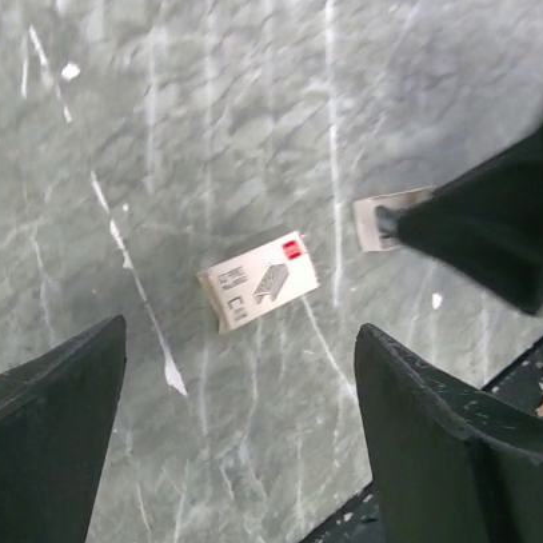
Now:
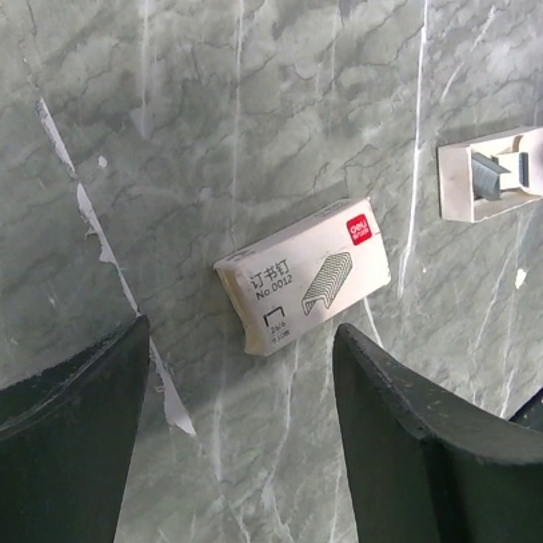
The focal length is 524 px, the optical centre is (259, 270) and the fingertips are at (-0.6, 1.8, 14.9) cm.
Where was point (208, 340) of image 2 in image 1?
[195, 326]
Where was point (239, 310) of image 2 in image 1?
[214, 304]
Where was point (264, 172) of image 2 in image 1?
[228, 216]
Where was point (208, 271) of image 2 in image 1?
[193, 279]
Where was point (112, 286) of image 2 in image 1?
[130, 284]
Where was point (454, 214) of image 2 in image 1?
[367, 246]
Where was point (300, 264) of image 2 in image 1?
[252, 270]
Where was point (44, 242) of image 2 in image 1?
[90, 253]
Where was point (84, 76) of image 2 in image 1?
[116, 158]
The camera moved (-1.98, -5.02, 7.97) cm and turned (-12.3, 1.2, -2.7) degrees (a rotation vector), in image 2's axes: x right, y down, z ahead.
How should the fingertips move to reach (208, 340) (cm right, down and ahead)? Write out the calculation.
Same point in image 1: (195, 326)
Lens distortion: small
Corrected for the turn = (195, 326) rotated by (12.3, -1.2, 2.7) degrees = (184, 210)
Disparity in y = 210 - 340 = -130 px
Pixels from centre = 210 - 270 = -60 px
Depth = (focal length * move down - pixels from centre * move ahead) / disparity = (524 * (-5.02) - (-60) * 7.97) / (-130) = (-2630.48 - (-478.2)) / (-130) = -2152.28 / (-130) = 16.6 cm
Right of the camera = (x - centre x) * depth / focal length = (208 - 259) * 16.6 / 524 = -1.6 cm
Down from the camera = (y - centre y) * depth / focal length = (340 - 270) * 16.6 / 524 = 2.2 cm
Offset = (right, down, depth) - fingertips = (-1.6, 2.2, 16.6) - (-0.6, 1.8, 14.9) = (-1.0, 0.4, 1.7) cm
Is that point where the fingertips would close? maybe
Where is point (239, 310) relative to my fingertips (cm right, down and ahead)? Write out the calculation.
Same point in image 1: (214, 304)
Lens distortion: small
Corrected for the turn = (214, 304) rotated by (12.3, -1.2, 2.7) degrees = (204, 188)
Disparity in y = 188 - 310 = -122 px
Pixels from centre = 188 - 270 = -82 px
Depth = (focal length * move down - pixels from centre * move ahead) / disparity = (524 * (-5.02) - (-82) * 7.97) / (-122) = (-2630.48 - (-653.54)) / (-122) = -1976.94 / (-122) = 16.2 cm
Right of the camera = (x - centre x) * depth / focal length = (239 - 259) * 16.2 / 524 = -0.6 cm
Down from the camera = (y - centre y) * depth / focal length = (310 - 270) * 16.2 / 524 = 1.2 cm
Offset = (right, down, depth) - fingertips = (-0.6, 1.2, 16.2) - (-0.6, 1.8, 14.9) = (0.0, -0.6, 1.3) cm
Is that point where the fingertips would close? maybe
